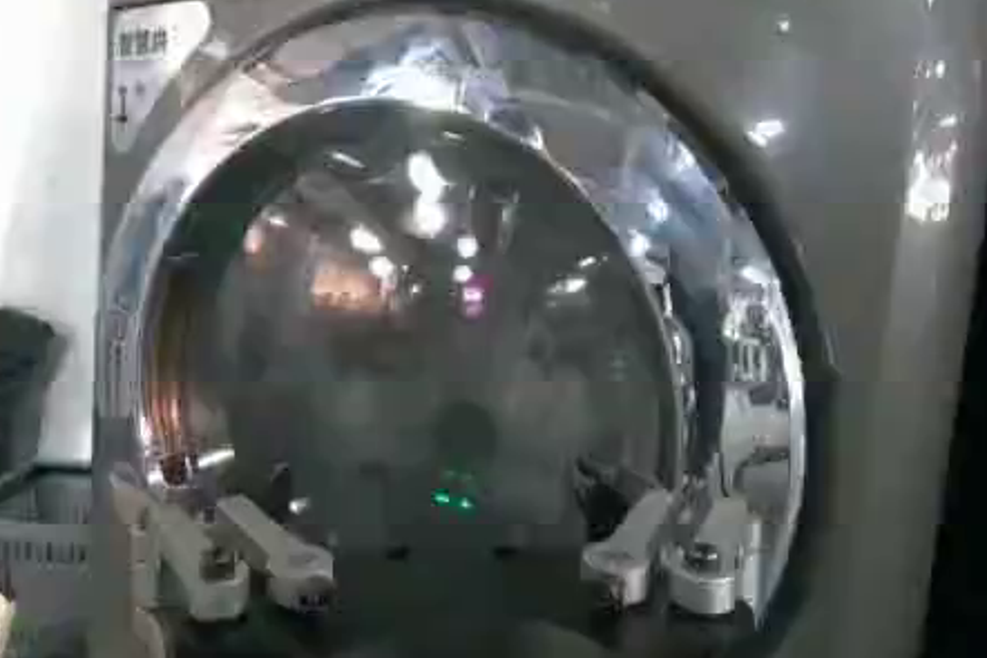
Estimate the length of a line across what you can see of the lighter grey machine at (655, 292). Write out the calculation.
True size: about 60.3 cm
Edges: (103, 292), (965, 292)
Size in the image = 965 - 103 = 862 px
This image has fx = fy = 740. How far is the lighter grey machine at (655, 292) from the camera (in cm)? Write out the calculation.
Depth = focal length * true size / size in the image = 740 * 60.3 / 862 = 51.8 cm
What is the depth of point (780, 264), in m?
0.422
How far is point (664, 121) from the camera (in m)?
0.440
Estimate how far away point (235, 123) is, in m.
0.561
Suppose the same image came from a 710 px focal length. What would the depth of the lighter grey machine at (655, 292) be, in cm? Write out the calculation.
Depth = focal length * true size / size in the image = 710 * 60.3 / 862 = 49.7 cm
